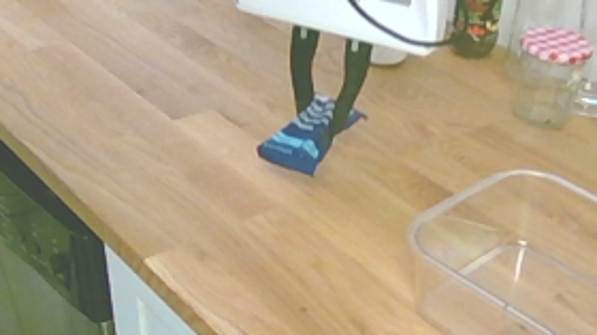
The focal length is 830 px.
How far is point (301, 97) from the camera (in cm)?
79.4
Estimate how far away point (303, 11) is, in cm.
75.3
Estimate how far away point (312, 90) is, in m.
0.801
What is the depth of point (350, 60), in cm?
76.5
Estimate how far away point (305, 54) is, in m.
0.776
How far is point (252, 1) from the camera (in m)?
0.764
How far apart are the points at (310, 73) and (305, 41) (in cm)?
2.9
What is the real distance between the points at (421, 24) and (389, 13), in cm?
3.0
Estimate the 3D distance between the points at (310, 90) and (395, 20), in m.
0.114
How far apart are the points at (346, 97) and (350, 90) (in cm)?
0.8
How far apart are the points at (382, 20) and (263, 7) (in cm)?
11.6
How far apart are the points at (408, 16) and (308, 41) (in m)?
0.103
